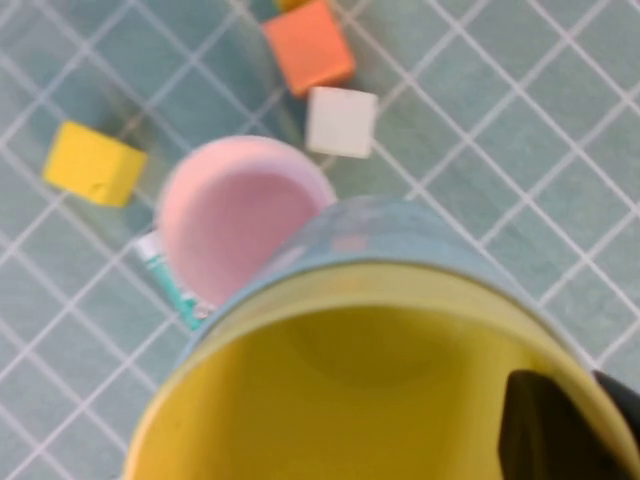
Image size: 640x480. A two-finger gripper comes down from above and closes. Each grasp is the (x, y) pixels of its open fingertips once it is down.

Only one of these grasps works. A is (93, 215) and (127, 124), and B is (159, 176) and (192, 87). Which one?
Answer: A

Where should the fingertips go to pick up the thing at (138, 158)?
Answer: [[81, 211], [125, 120]]

